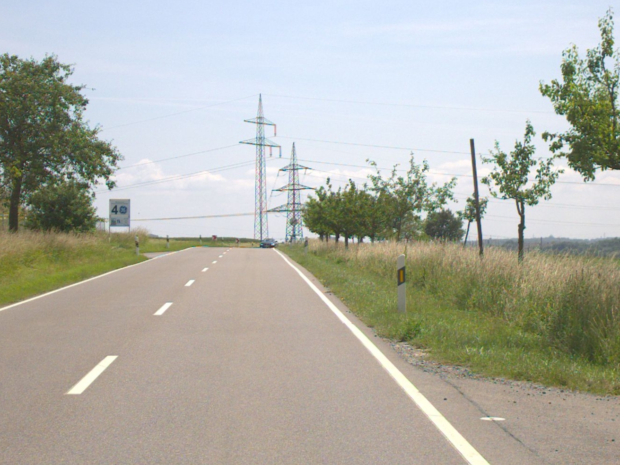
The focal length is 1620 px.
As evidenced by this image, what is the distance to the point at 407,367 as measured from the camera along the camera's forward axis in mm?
17185

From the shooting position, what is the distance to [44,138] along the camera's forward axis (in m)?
58.4

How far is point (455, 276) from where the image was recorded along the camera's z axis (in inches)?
1397

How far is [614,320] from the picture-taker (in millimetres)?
18702

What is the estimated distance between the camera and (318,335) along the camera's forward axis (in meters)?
21.8

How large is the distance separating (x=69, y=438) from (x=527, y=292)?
15.3 meters

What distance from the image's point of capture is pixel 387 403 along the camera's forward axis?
1397 cm

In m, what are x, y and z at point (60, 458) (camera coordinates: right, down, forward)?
(-1.63, 1.47, 10.56)

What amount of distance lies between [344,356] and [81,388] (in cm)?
426

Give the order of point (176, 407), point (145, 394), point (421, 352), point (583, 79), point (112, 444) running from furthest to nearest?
point (583, 79)
point (421, 352)
point (145, 394)
point (176, 407)
point (112, 444)

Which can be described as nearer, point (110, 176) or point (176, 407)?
point (176, 407)

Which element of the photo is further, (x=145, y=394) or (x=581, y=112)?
(x=581, y=112)

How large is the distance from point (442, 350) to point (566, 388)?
3.63 metres

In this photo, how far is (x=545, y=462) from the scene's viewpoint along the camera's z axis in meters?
10.5

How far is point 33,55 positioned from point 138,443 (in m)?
53.4

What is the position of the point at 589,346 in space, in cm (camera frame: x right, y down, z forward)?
(335, 136, 1951)

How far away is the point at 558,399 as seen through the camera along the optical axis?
14.8 metres

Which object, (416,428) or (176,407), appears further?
(176,407)

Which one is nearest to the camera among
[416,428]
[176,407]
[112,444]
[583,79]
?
[112,444]

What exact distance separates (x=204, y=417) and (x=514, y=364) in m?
5.63

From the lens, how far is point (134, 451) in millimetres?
10799

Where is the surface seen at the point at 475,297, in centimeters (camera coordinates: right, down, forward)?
(313, 123, 3084)

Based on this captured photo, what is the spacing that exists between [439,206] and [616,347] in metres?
44.8
